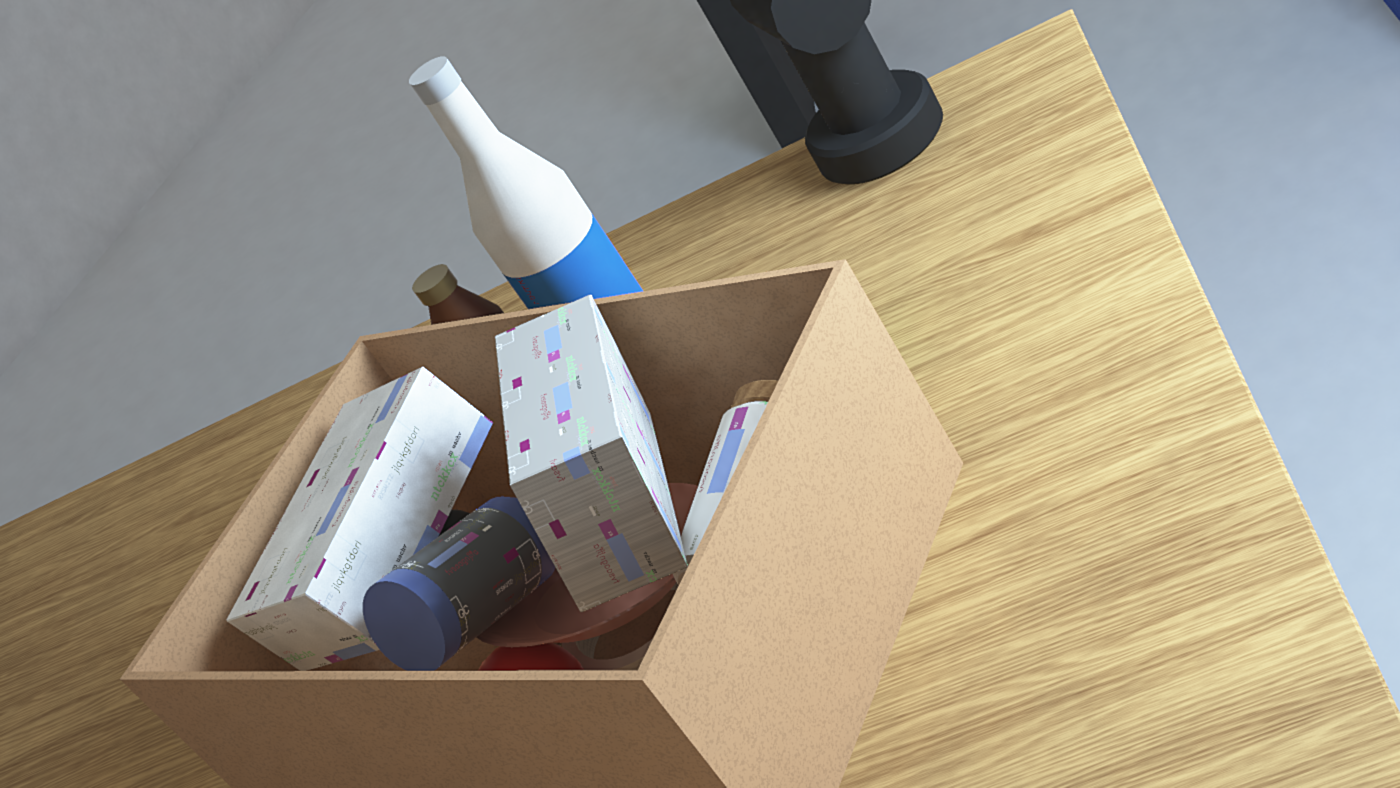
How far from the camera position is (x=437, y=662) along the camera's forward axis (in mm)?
1052

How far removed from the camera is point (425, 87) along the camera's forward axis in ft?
3.94

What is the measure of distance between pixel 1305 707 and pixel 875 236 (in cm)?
58.6

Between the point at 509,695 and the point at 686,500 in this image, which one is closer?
the point at 509,695

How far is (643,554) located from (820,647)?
0.11 m

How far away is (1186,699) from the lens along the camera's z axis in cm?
91.5

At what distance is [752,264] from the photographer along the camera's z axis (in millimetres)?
1431

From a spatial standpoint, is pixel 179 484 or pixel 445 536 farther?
pixel 179 484

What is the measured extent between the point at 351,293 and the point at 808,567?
2.81 metres

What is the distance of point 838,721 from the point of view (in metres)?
0.99

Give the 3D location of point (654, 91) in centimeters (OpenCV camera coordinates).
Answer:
(-9.1, -60.7, 366.8)

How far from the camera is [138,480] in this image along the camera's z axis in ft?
5.54

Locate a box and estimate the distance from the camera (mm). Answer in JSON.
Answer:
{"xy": [359, 517], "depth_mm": 1098}

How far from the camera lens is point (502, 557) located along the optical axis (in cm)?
108.4

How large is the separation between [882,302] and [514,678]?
0.50 metres

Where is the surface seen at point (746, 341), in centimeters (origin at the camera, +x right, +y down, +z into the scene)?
(2.8, -3.2, 111.7)

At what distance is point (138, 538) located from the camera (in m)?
1.60

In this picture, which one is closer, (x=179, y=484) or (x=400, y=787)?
(x=400, y=787)
